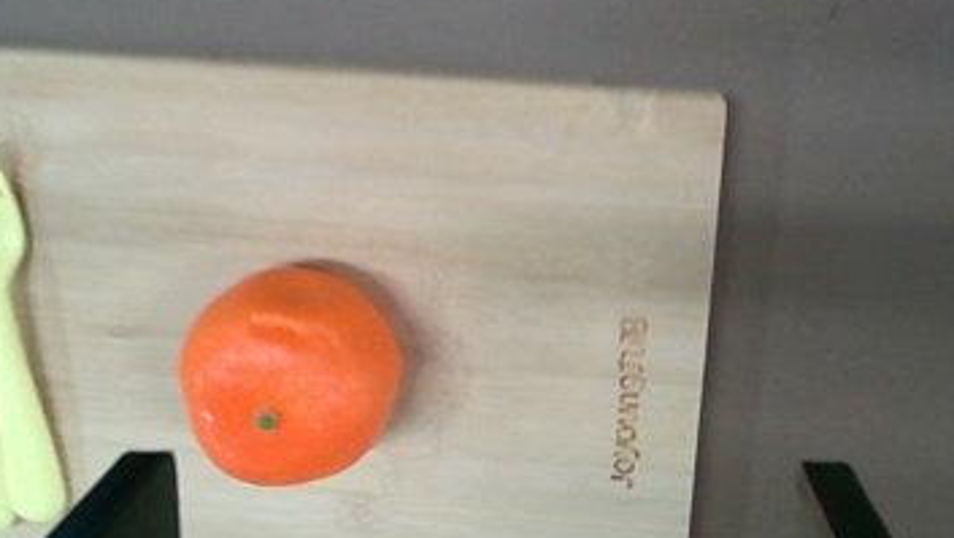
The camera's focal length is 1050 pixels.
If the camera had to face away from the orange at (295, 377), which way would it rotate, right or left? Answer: right
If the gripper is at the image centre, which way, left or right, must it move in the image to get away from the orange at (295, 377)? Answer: right
